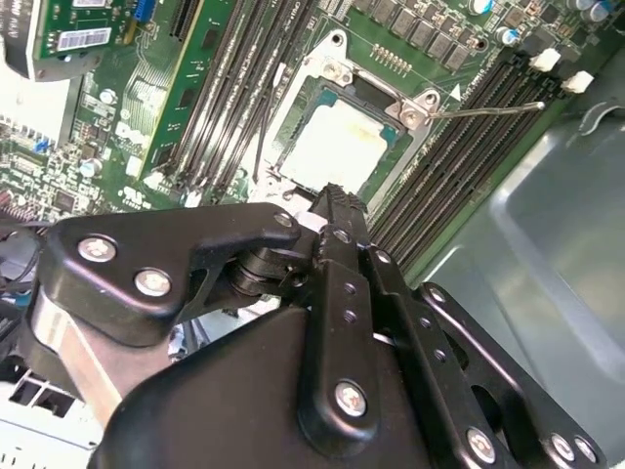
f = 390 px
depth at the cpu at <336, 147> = 20.6cm.
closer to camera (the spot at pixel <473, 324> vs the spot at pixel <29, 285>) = The spot at pixel <473, 324>.
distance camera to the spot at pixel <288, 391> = 6.5cm.
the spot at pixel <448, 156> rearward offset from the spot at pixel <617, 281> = 7.4cm.
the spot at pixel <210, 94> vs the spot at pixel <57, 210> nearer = The spot at pixel <210, 94>.
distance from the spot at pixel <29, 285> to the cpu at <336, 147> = 21.7cm.
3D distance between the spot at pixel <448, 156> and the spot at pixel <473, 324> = 12.4cm.
